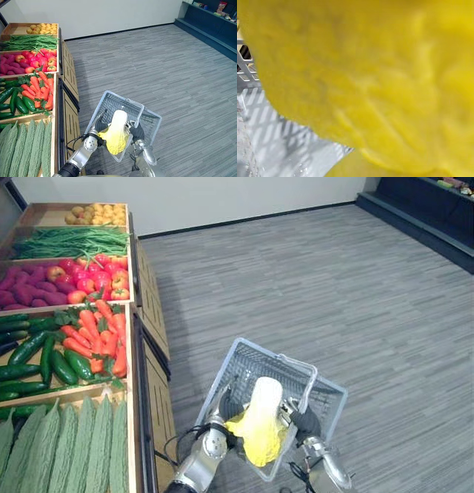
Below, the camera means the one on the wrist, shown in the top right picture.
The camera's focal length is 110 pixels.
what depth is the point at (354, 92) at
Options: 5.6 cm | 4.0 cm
4.0 cm
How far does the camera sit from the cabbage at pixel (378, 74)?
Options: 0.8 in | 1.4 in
1.4 in
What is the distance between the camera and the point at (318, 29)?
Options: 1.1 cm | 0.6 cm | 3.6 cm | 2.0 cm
3.6 cm
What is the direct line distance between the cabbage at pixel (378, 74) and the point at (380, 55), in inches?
0.2 in.
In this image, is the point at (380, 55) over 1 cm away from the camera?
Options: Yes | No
Yes
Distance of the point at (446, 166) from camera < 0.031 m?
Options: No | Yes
No
